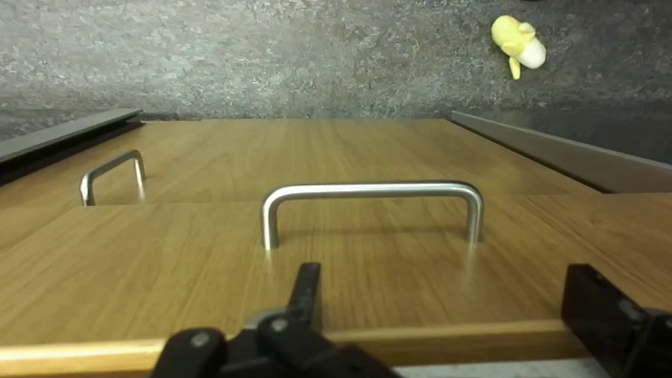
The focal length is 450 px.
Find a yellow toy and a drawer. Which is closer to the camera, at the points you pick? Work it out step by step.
Yellow toy: at (519, 42), depth ~ 85.8 cm
Drawer: at (388, 277), depth ~ 18.9 cm
Compare the depths: 18.9 < 85.8
Closer to the camera: drawer
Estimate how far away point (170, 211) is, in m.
0.258
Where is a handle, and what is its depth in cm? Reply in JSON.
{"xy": [110, 165], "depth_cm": 35.0}
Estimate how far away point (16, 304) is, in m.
0.168
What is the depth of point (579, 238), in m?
0.228
